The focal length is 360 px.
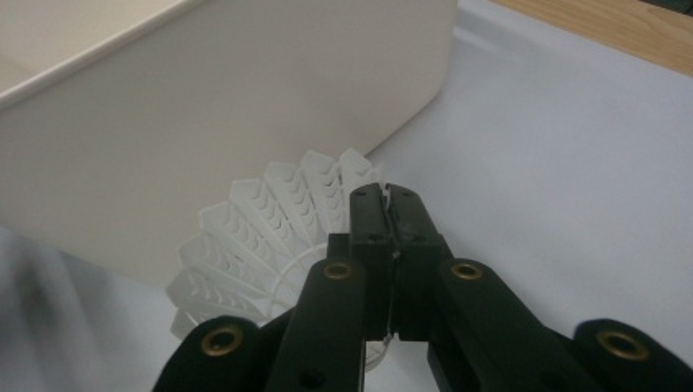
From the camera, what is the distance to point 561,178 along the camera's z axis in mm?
216

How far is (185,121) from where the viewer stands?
126 millimetres

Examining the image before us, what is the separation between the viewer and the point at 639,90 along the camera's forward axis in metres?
0.239

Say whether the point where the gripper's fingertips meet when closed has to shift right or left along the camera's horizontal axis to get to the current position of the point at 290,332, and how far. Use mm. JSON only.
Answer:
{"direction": "left", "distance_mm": 18}

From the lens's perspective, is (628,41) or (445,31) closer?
(445,31)

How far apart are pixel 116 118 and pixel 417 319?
0.106m

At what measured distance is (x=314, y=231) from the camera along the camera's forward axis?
149 millimetres

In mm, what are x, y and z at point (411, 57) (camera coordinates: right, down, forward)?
(36, -76, 195)

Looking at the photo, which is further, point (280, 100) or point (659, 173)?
point (659, 173)

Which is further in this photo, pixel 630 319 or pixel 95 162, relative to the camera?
pixel 630 319

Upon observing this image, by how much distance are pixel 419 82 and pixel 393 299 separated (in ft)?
0.561

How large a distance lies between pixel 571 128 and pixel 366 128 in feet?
0.453

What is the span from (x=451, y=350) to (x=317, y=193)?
0.282ft

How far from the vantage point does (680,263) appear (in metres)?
0.182

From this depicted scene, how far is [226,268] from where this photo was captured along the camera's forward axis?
13.7 cm

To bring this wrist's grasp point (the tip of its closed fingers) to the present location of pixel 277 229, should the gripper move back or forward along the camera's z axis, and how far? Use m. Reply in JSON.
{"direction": "forward", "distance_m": 0.033}

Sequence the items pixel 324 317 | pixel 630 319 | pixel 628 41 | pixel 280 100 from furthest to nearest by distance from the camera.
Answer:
pixel 628 41, pixel 630 319, pixel 280 100, pixel 324 317

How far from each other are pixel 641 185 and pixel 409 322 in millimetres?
207

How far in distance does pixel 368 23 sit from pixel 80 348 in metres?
0.238

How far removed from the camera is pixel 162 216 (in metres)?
0.150

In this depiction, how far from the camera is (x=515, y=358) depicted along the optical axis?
5.0 centimetres

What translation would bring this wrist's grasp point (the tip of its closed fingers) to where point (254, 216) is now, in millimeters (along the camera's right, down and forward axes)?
(-45, 2, 27)

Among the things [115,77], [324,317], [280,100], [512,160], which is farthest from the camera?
[512,160]

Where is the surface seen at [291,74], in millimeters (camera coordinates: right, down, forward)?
(-22, -49, 144)

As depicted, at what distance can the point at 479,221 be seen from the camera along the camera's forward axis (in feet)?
0.688

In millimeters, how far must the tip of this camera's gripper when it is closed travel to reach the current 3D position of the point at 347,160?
32

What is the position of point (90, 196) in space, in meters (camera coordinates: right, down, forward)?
(-0.089, 0.000, 0.122)
